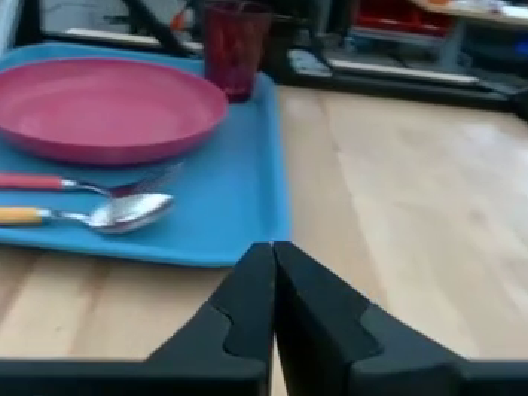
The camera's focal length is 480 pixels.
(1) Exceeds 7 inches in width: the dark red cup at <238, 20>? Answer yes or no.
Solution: no
